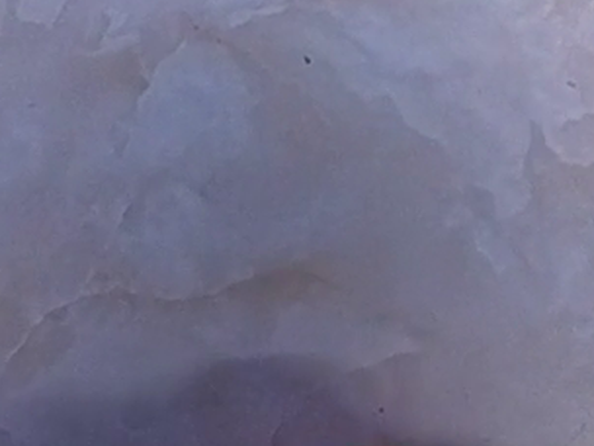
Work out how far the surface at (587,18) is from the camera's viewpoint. About 6 inches.
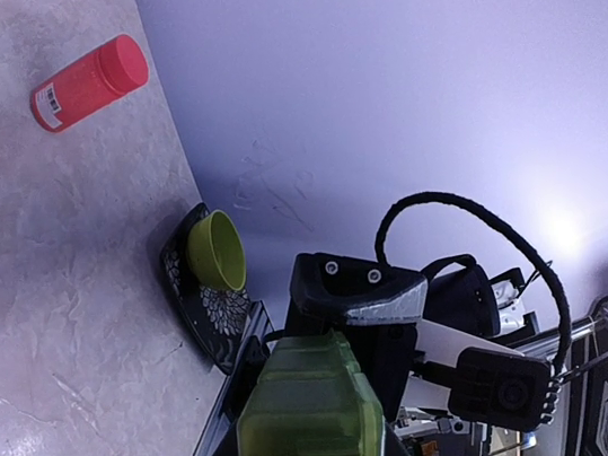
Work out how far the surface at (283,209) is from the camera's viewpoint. About 29 inches.
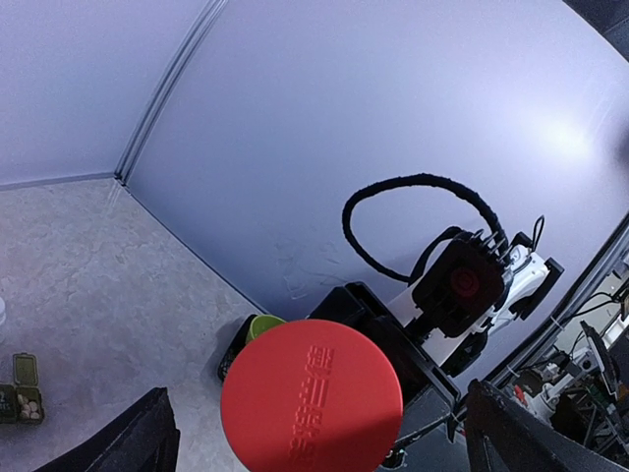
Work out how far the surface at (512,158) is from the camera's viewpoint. About 23 inches.
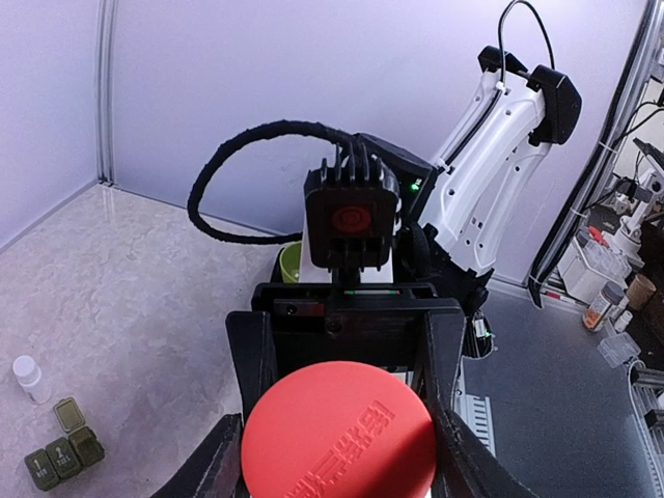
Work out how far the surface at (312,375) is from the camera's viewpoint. About 3 inches.
